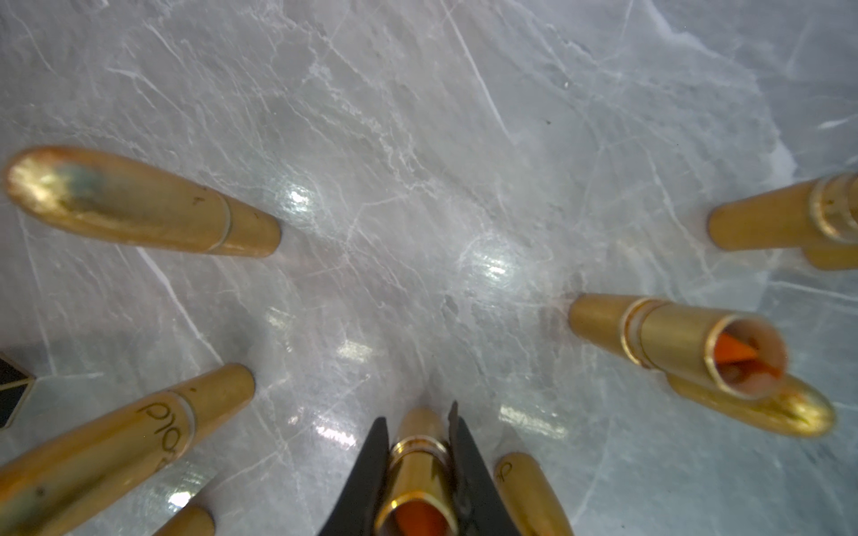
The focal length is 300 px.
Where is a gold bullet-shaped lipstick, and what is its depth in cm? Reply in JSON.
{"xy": [96, 194], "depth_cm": 5.9}
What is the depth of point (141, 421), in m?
0.077
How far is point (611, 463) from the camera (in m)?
0.116
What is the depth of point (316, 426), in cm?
12.1
